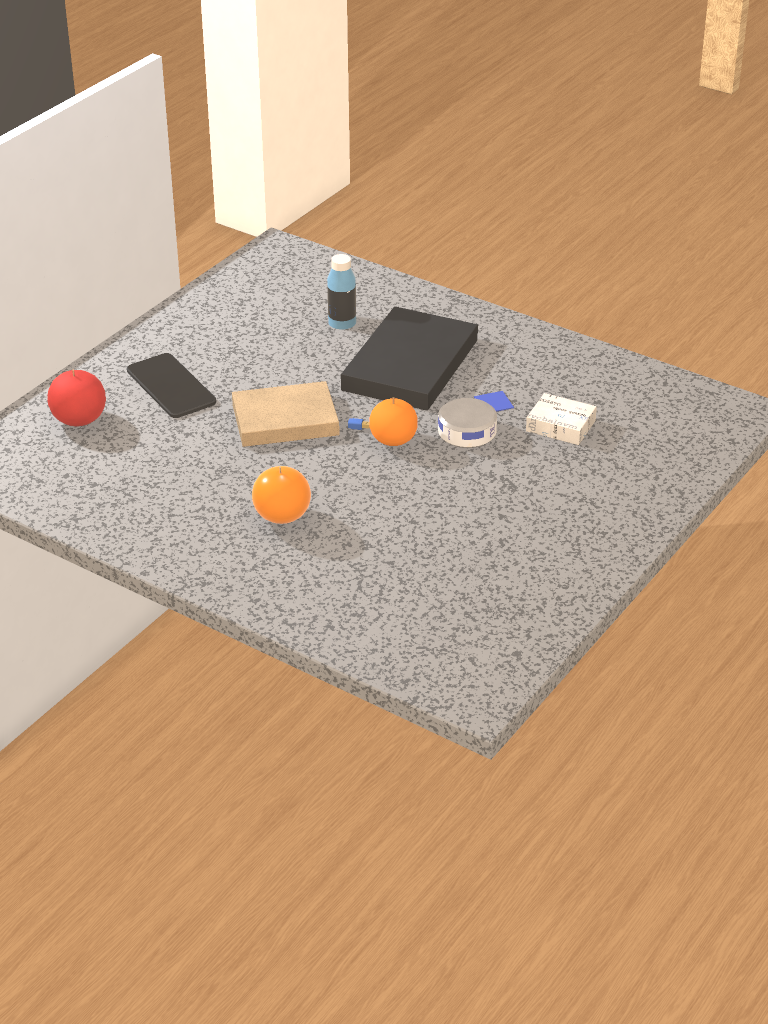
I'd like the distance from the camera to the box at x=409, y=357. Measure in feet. 9.4
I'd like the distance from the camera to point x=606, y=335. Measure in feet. 15.2
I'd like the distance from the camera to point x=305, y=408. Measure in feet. 9.1
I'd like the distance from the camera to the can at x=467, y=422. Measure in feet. 9.0
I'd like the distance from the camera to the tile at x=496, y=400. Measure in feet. 9.3
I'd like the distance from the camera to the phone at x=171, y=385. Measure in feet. 9.4
